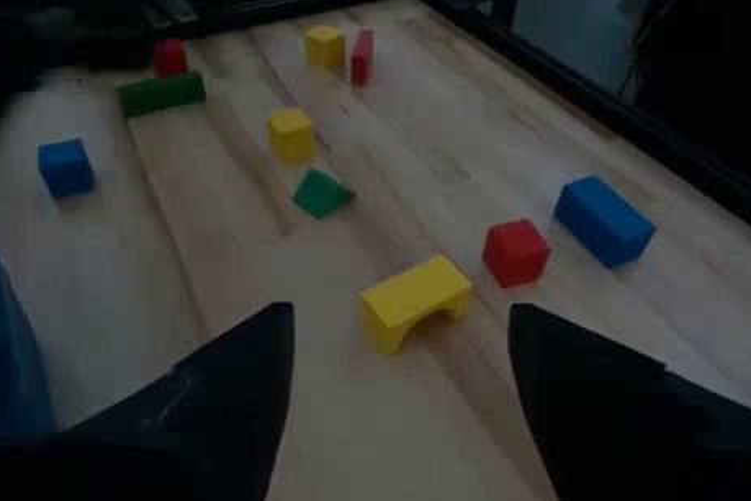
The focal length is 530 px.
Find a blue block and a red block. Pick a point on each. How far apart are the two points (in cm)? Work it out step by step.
Blue block: at (606, 223), depth: about 35.9 cm
Red block: at (516, 244), depth: about 34.0 cm
Gap across the image: about 6.9 cm
Depth gap = 35.9 - 34.0 = 1.9 cm
Total distance = sqrt(gap across the image^2 + depth gap^2) = sqrt(6.9^2 + 1.9^2) = 7.2 cm
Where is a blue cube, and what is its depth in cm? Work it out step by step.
Location: (64, 166)
Edges: (59, 142), (72, 193)
Size in pixels = sqrt((72 - 59)^2 + (193 - 142)^2) = 53 px
Physical size: about 3.9 cm
Distance from the camera = focal length * physical size / size in pixels = 530 * 3.9 / 53 = 39.0 cm
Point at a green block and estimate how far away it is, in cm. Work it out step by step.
Location: (323, 195)
Edges: (302, 183), (338, 207)
Size in pixels = sqrt((338 - 302)^2 + (207 - 183)^2) = 43 px
Physical size: about 3.4 cm
Distance from the camera = focal length * physical size / size in pixels = 530 * 3.4 / 43 = 41.9 cm
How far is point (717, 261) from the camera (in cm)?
37.4
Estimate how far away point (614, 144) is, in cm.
46.9
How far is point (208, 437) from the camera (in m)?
0.06
